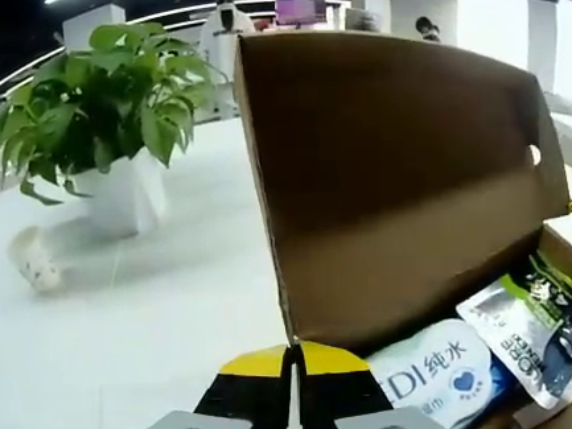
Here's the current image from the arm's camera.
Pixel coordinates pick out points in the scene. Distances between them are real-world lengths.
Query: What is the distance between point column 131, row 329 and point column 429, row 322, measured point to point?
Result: 29.1 centimeters
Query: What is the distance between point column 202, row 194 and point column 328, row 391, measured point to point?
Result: 44.6 centimeters
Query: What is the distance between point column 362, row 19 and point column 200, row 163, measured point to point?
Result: 383.7 centimeters
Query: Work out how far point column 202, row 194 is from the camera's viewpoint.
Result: 48.0 centimeters
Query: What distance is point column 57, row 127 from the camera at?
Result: 22.9 centimeters
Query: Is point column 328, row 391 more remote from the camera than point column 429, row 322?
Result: no
